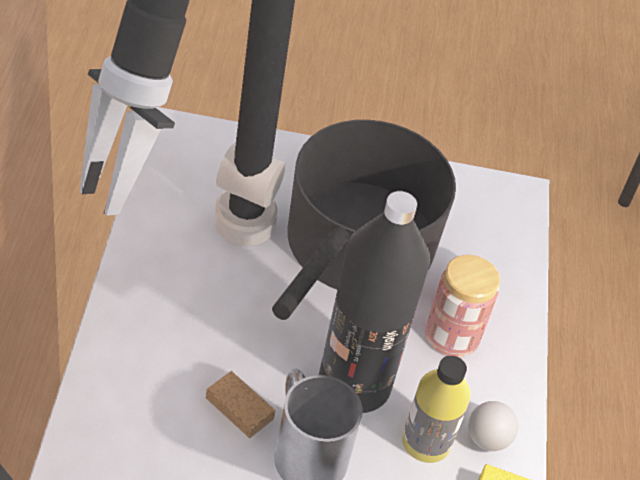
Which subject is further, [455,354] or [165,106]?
[165,106]

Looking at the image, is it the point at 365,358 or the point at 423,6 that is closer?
the point at 365,358

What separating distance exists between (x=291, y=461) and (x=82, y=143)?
4.959ft

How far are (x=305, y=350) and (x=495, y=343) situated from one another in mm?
237

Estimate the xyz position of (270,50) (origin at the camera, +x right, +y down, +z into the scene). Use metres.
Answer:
(-0.054, -0.207, 1.395)

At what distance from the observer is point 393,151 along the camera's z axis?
1.662m

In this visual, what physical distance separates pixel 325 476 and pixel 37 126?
68.3cm

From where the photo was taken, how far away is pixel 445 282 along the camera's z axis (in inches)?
58.09

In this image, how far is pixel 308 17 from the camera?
122.42 inches

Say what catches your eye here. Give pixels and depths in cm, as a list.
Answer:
- ball [493,426]: 142.3 cm
- pot [358,193]: 169.9 cm

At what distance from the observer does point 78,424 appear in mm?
1414

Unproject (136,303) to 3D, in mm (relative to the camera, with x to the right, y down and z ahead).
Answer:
(-220, 76, 1535)

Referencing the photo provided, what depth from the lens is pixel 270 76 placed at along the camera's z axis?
1424mm

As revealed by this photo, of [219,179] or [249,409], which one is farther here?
[219,179]

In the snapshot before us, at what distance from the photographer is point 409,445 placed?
4.709 ft

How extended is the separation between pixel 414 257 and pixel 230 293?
0.340m

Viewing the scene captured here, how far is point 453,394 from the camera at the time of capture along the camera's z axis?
1358mm

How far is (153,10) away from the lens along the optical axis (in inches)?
40.57
